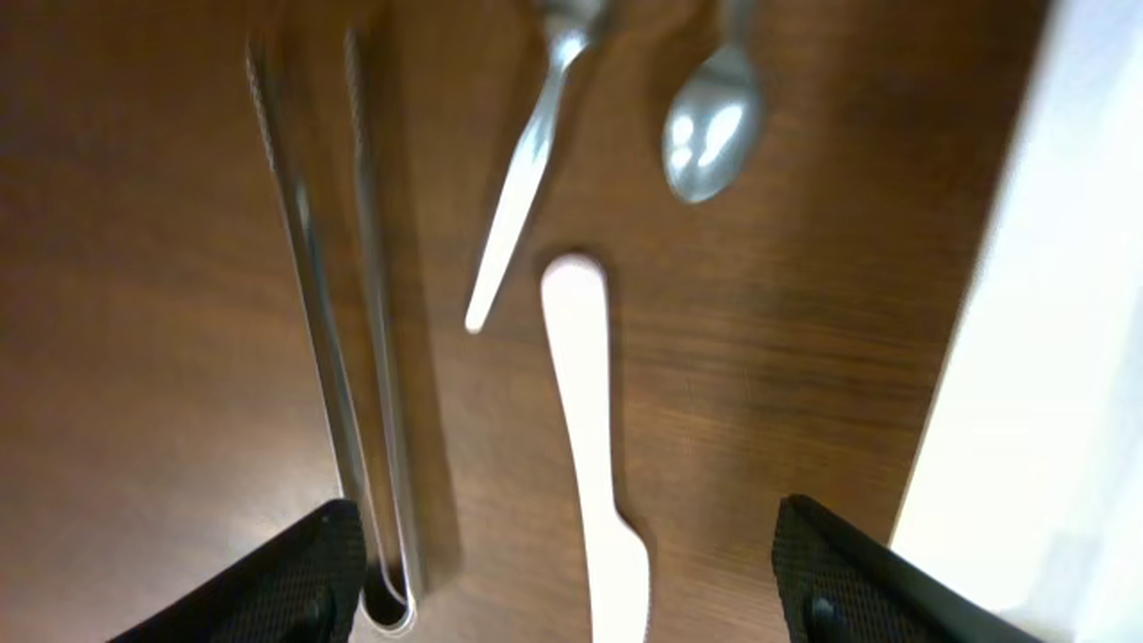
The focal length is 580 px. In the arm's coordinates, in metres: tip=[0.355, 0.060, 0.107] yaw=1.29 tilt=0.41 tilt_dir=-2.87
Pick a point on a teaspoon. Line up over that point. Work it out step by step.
Teaspoon: pixel (709, 124)
Going straight down, the gripper lands at: (643, 382)
Error right in the picture ≈ 0.021 m
Error up in the picture ≈ 0.086 m
Picture right, in the arm's axes = (cos(yaw), sin(yaw)) = (cos(1.29), sin(1.29)) = (0.277, 0.961)
Picture up, in the arm's axes = (-sin(yaw), cos(yaw)) = (-0.961, 0.277)
Move = error right · picture right + error up · picture up = 0.021 · (0.277, 0.961) + 0.086 · (-0.961, 0.277) = (-0.077, 0.044) m
Target = tip + move = (0.355, 0.060) + (-0.077, 0.044) = (0.278, 0.104) m
Distance to move = √((-0.077)² + 0.044²) = 0.089 m
Already lined up (within 0.02 m)? 0.089 ≥ 0.02, so no
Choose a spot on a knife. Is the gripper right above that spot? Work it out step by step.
Knife: pixel (590, 467)
Going straight down, the gripper lands at: (643, 382)
Error right in the picture ≈ -0.018 m
Error up in the picture ≈ -0.033 m
Picture right, in the arm's axes = (cos(yaw), sin(yaw)) = (cos(1.29), sin(1.29)) = (0.277, 0.961)
Picture up, in the arm's axes = (-sin(yaw), cos(yaw)) = (-0.961, 0.277)
Move = error right · picture right + error up · picture up = -0.018 · (0.277, 0.961) + (-0.033) · (-0.961, 0.277) = (0.027, -0.026) m
Target = tip + move = (0.355, 0.060) + (0.027, -0.026) = (0.382, 0.034) m
Distance to move = √(0.027² + (-0.026)²) = 0.037 m
Lined up (within 0.02 m)? 0.037 ≥ 0.02, so no
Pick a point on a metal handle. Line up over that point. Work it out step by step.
Metal handle: pixel (518, 197)
Going straight down, the gripper lands at: (643, 382)
Error right in the picture ≈ -0.046 m
Error up in the picture ≈ 0.065 m
Picture right, in the arm's axes = (cos(yaw), sin(yaw)) = (cos(1.29), sin(1.29)) = (0.277, 0.961)
Picture up, in the arm's axes = (-sin(yaw), cos(yaw)) = (-0.961, 0.277)
Move = error right · picture right + error up · picture up = -0.046 · (0.277, 0.961) + 0.065 · (-0.961, 0.277) = (-0.075, -0.026) m
Target = tip + move = (0.355, 0.060) + (-0.075, -0.026) = (0.280, 0.034) m
Distance to move = √((-0.075)² + (-0.026)²) = 0.079 m
Already lined up (within 0.02 m)? 0.079 ≥ 0.02, so no
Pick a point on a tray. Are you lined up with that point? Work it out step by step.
Tray: pixel (1034, 322)
Going straight down, the gripper lands at: (643, 382)
Error right in the picture ≈ 0.121 m
Error up in the picture ≈ 0.024 m
Picture right, in the arm's axes = (cos(yaw), sin(yaw)) = (cos(1.29), sin(1.29)) = (0.277, 0.961)
Picture up, in the arm's axes = (-sin(yaw), cos(yaw)) = (-0.961, 0.277)
Move = error right · picture right + error up · picture up = 0.121 · (0.277, 0.961) + 0.024 · (-0.961, 0.277) = (0.010, 0.123) m
Target = tip + move = (0.355, 0.060) + (0.010, 0.123) = (0.365, 0.183) m
Distance to move = √(0.010² + 0.123²) = 0.123 m
Lined up (within 0.02 m)? 0.123 ≥ 0.02, so no
